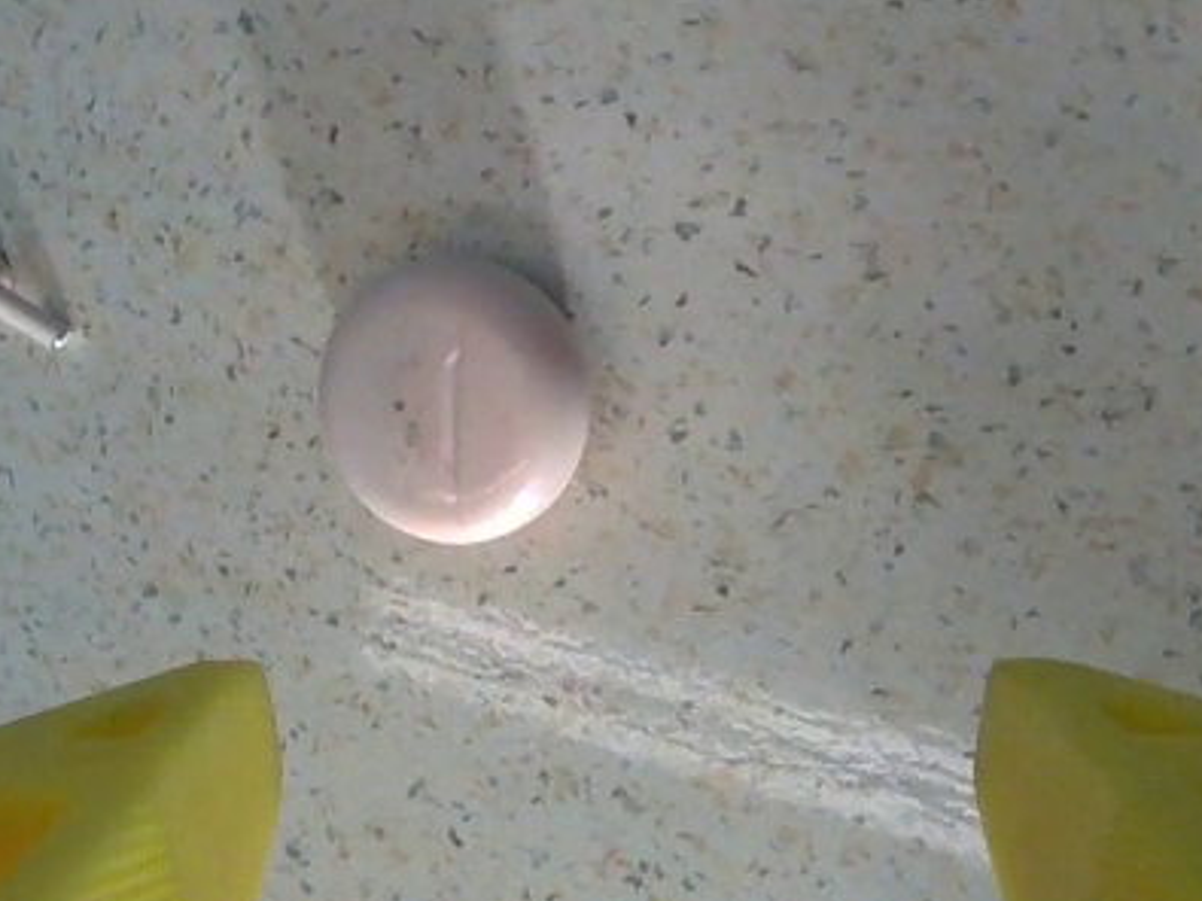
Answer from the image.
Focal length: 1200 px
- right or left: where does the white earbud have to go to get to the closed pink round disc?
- right
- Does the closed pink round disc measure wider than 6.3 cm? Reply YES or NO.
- NO
